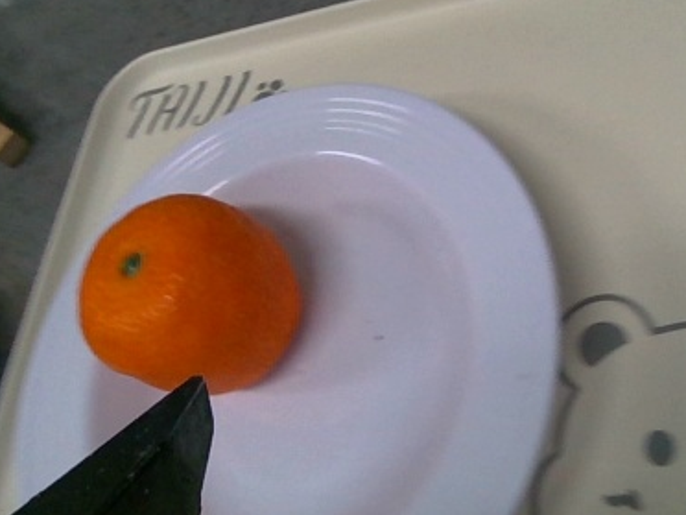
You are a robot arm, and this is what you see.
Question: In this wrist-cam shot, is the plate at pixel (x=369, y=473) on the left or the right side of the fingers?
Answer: left

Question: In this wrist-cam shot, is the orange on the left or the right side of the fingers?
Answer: left

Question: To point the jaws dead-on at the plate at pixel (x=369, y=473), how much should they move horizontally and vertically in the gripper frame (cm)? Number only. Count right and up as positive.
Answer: (-3, -13)

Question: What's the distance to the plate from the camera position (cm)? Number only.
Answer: 26

